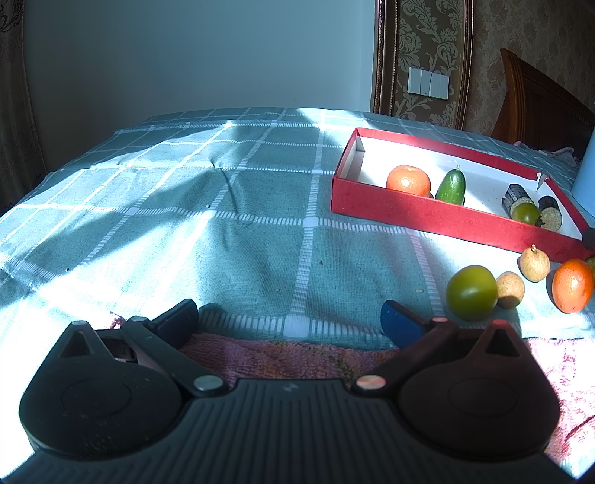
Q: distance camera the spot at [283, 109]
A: 0.604 meters
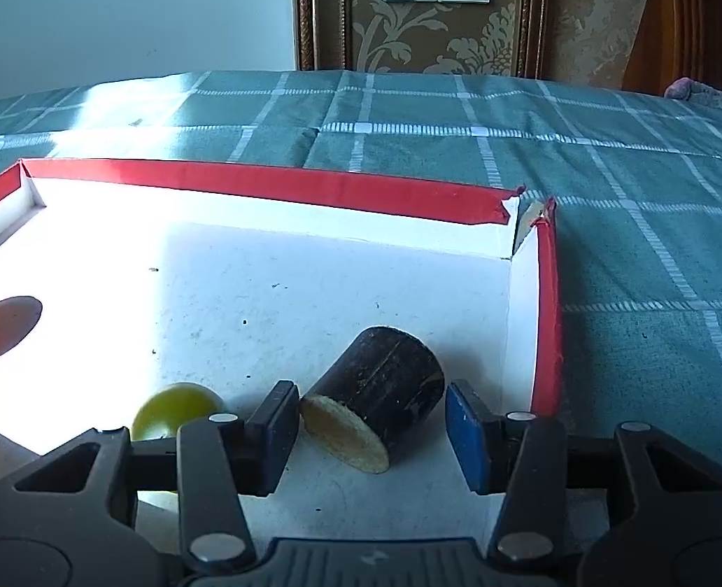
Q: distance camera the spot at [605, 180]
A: 0.329 meters
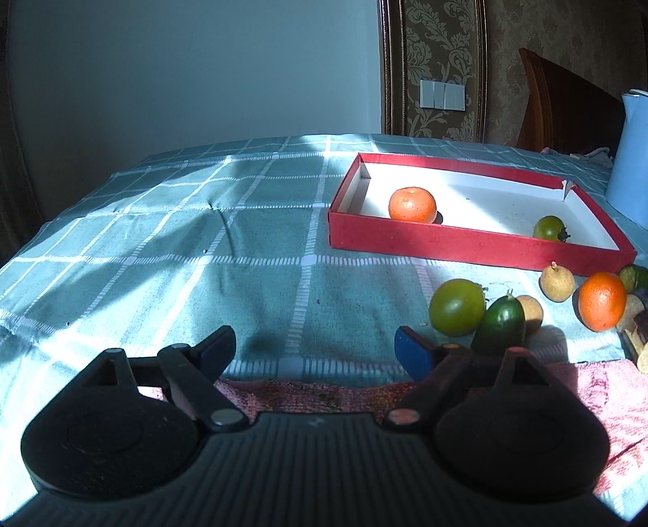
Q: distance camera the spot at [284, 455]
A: 0.049 meters
